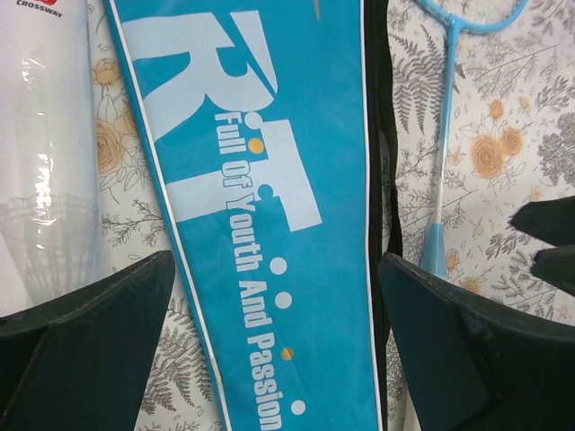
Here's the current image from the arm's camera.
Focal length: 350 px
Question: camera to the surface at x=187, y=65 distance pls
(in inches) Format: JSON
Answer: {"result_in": 9.9}

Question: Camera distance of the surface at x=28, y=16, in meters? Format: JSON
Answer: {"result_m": 0.197}

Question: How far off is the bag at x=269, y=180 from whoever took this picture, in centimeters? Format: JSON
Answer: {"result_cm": 25.4}

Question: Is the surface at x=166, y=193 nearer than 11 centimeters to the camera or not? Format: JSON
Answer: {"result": false}

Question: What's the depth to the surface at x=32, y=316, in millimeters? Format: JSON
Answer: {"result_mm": 81}

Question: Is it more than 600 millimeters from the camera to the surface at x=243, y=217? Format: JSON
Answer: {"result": false}

